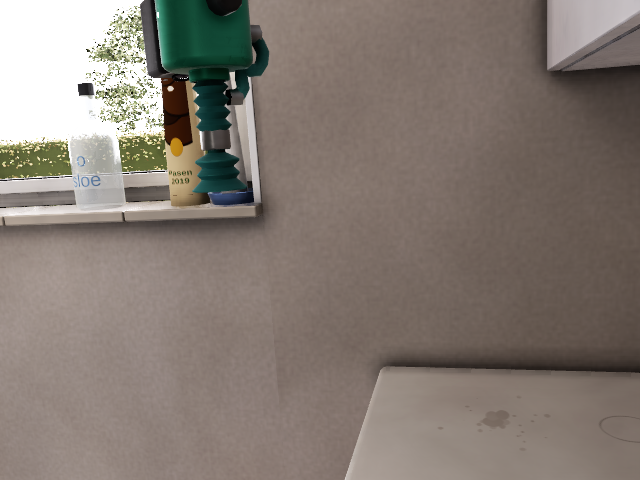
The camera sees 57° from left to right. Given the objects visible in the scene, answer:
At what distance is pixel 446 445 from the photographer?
0.754 meters

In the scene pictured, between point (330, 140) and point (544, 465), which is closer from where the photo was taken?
point (544, 465)

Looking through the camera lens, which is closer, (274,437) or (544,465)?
(544,465)

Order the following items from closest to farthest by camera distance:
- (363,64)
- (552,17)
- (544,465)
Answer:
(544,465) → (552,17) → (363,64)

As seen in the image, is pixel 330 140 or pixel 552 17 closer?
pixel 552 17

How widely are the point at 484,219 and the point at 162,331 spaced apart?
2.039 feet

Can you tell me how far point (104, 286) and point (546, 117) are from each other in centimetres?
83.6

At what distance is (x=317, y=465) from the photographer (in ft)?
3.603

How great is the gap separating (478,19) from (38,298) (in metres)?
0.953

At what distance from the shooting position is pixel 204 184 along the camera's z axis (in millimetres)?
264

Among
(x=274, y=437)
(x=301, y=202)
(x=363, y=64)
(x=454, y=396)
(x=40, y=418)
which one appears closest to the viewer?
(x=454, y=396)

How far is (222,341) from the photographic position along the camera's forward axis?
1.096 metres

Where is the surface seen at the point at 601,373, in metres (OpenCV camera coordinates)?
(0.444, 0.210, 0.935)

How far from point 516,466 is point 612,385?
0.288 m

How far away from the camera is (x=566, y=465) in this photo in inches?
27.28

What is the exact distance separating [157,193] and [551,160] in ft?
2.444

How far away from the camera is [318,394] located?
1071 millimetres

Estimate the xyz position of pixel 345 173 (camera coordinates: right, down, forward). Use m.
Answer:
(0.042, -0.111, 0.986)

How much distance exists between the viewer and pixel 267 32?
97.3cm

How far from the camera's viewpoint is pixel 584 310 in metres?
0.940

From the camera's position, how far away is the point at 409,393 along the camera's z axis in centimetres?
91.0

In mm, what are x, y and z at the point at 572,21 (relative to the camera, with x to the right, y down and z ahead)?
(290, -251, 681)

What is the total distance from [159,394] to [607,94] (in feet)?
3.075
